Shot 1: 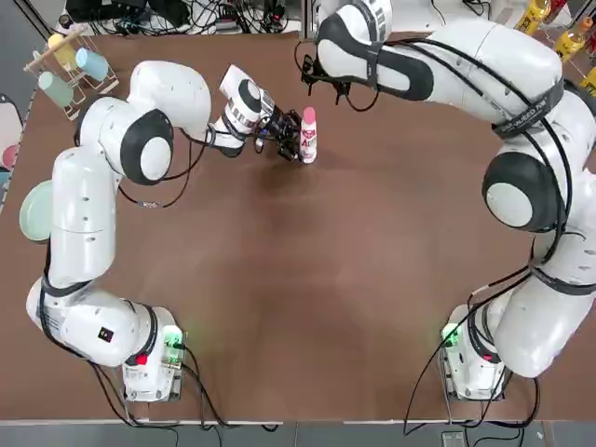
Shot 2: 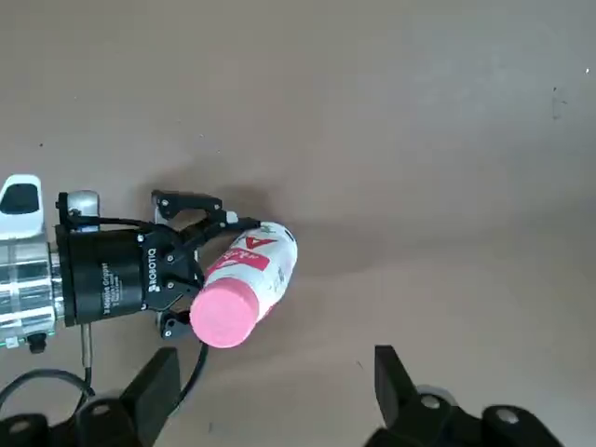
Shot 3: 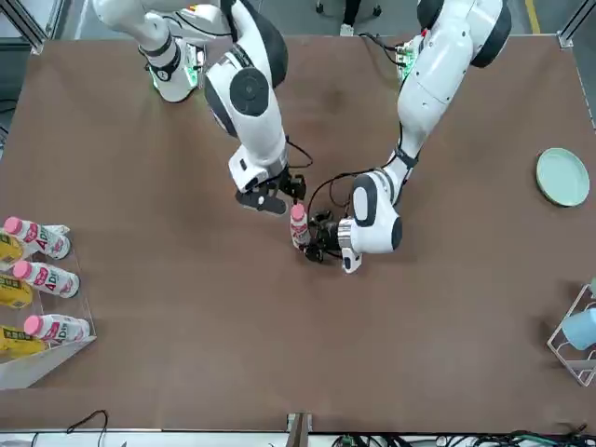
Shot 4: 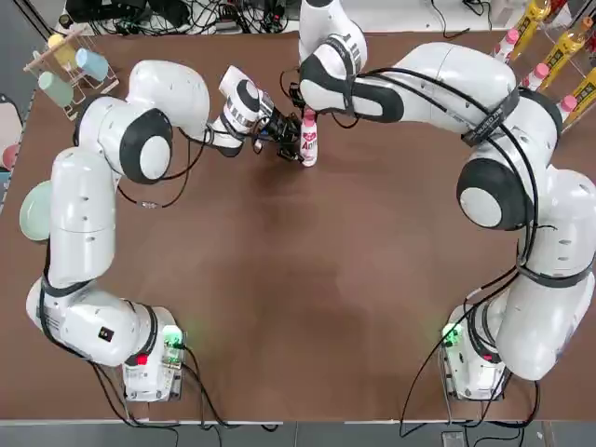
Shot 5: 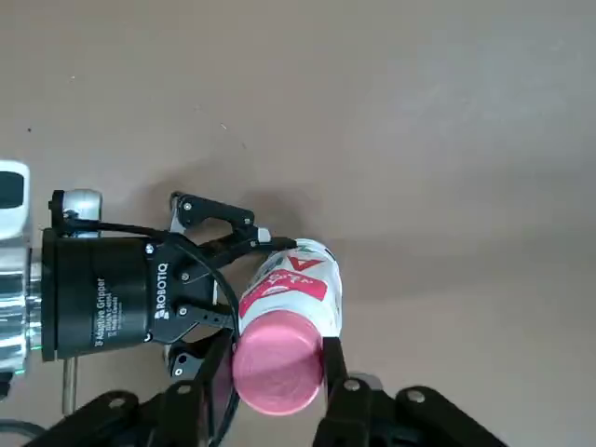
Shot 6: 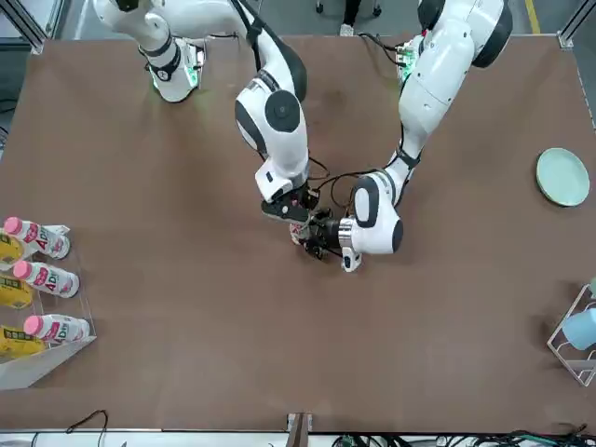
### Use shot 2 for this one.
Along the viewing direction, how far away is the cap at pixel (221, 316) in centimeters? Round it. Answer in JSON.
{"result_cm": 21}

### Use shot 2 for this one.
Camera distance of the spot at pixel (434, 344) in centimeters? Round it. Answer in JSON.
{"result_cm": 41}

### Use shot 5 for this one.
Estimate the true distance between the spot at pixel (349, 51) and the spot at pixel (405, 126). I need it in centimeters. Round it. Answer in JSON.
{"result_cm": 8}

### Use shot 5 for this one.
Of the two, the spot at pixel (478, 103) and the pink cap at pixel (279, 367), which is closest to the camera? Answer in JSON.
{"result": "pink cap at pixel (279, 367)"}

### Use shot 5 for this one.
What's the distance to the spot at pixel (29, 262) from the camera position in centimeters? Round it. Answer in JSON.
{"result_cm": 19}

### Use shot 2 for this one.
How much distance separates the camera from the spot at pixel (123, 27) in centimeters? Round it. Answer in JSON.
{"result_cm": 38}

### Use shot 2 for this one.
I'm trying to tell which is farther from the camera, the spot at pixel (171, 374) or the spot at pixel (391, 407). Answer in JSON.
{"result": "spot at pixel (171, 374)"}

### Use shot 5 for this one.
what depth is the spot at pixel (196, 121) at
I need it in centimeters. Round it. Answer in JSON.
{"result_cm": 33}

